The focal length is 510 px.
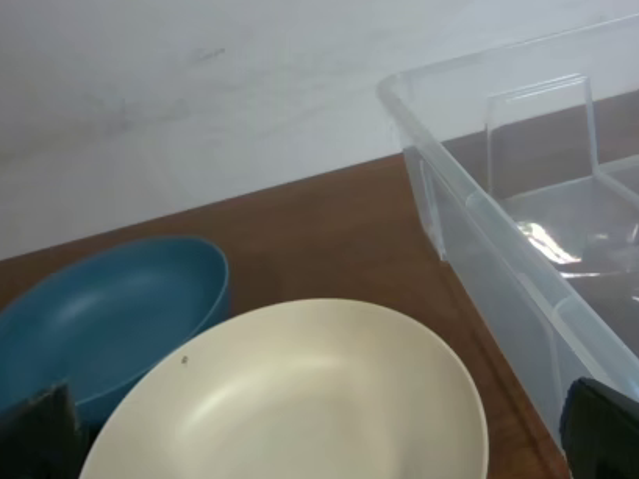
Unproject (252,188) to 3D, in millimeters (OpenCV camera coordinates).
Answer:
(-82, -63, 622)

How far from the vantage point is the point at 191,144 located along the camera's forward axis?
0.585 meters

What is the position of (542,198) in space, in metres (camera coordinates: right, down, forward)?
(0.202, -0.037, 0.454)

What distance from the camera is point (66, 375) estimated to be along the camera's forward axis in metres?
0.409

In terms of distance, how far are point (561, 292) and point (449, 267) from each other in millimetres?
247

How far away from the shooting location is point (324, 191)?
581mm

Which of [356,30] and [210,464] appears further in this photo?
[356,30]

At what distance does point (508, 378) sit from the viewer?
0.305 metres

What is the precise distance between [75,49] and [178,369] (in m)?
0.382

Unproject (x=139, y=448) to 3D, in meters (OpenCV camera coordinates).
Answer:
(-0.099, 0.115, 0.281)

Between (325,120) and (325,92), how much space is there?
0.033m

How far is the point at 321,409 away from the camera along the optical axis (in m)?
0.313

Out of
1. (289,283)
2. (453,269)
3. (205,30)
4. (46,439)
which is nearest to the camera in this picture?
(46,439)

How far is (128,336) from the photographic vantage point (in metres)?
0.432

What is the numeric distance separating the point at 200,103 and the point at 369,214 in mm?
228

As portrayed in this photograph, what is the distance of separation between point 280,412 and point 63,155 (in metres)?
0.419

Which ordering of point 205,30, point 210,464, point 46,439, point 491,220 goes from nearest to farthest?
point 46,439 < point 491,220 < point 210,464 < point 205,30

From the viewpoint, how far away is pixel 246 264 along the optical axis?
486mm

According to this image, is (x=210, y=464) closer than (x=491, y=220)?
No

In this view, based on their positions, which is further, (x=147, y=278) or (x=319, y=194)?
(x=319, y=194)

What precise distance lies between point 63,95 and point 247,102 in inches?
7.70

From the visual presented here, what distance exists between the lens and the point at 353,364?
1.049ft

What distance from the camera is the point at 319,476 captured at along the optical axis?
278 mm
